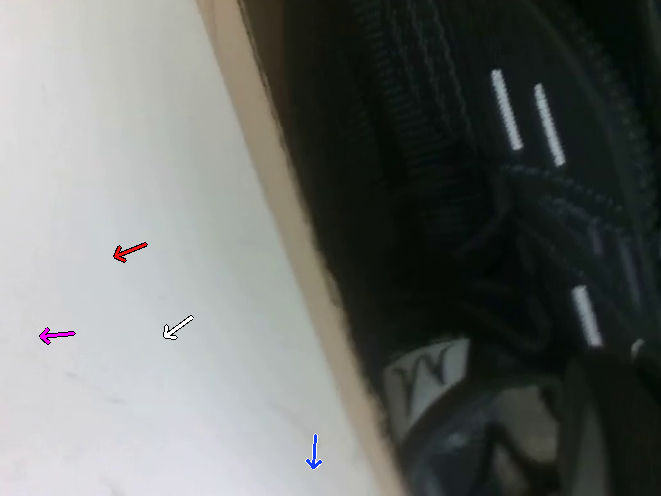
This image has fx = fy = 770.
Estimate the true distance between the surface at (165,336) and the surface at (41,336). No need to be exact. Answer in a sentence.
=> My estimate is 4cm.
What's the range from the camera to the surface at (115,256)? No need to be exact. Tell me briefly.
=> Close to 29cm.
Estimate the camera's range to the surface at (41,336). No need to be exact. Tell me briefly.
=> Depth: 28cm.
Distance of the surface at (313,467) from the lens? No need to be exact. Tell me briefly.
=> Somewhere near 28cm.
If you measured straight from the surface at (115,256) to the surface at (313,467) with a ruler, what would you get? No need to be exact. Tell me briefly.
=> 11cm
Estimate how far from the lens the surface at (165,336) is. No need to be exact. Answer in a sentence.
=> It's about 28cm away.
